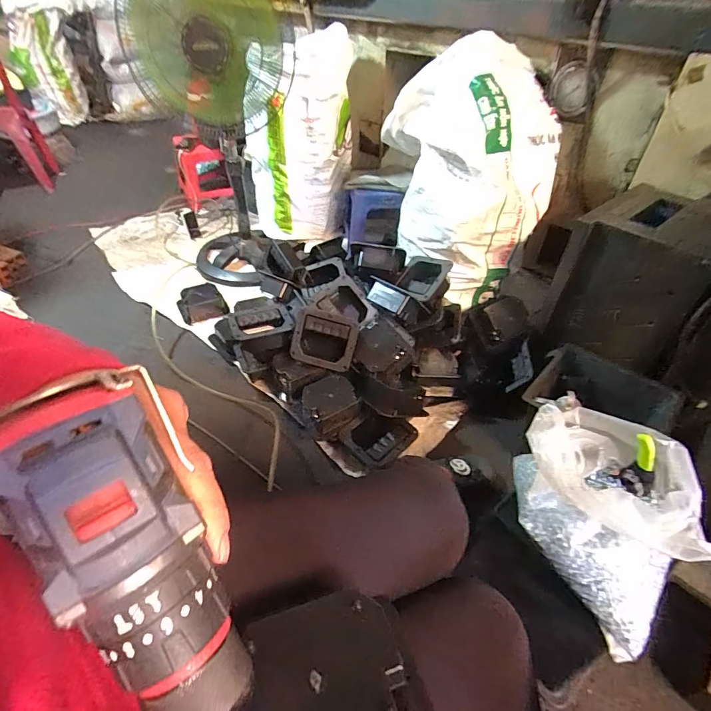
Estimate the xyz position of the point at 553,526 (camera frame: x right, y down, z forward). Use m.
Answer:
(0.239, 0.206, 0.491)

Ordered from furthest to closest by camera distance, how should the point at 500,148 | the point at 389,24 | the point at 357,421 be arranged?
1. the point at 389,24
2. the point at 500,148
3. the point at 357,421

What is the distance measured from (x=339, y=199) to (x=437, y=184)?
54.1 centimetres

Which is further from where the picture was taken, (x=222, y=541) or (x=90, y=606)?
(x=222, y=541)

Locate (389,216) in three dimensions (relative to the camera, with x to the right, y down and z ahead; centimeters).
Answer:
(12.7, -52.8, 154.1)

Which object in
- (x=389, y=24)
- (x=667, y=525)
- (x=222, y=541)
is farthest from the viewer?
(x=389, y=24)

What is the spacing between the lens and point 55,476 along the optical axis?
0.140 meters

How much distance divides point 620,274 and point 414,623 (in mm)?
922

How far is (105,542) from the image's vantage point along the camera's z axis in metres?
0.144

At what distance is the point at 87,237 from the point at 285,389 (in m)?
1.357

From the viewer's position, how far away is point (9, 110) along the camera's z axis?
75.81 inches

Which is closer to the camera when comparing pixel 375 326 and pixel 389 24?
pixel 375 326

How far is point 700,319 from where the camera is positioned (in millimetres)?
821

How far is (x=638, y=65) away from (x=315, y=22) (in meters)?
1.245

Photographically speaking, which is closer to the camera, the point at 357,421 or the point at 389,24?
the point at 357,421

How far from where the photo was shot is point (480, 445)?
3.114ft

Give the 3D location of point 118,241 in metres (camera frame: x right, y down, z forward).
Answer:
(-0.990, -0.476, 1.698)

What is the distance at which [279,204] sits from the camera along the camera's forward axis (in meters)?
1.594

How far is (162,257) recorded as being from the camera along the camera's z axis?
1.588 metres

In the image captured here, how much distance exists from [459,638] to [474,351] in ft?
2.721

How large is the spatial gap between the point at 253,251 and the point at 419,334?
0.764 metres

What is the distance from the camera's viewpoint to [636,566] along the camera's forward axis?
0.465m

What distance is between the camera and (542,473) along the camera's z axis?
500mm
